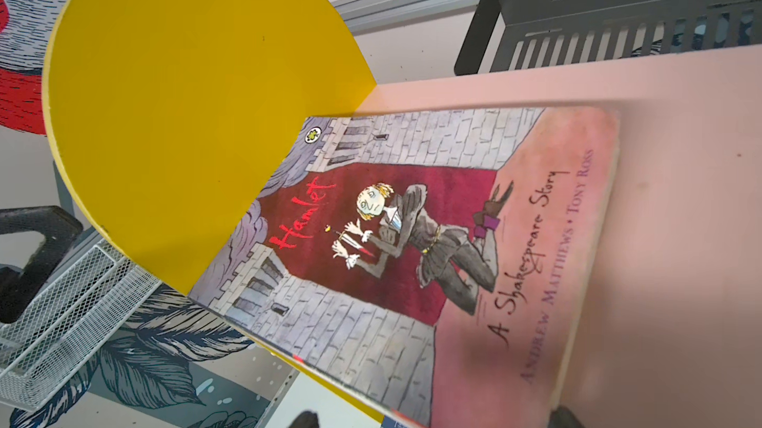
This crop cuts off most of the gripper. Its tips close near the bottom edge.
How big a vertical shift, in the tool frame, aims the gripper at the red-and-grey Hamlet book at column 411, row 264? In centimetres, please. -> up 0.8
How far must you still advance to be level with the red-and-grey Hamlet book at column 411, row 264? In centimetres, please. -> 6.2
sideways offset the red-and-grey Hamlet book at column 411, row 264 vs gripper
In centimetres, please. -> left 0.8
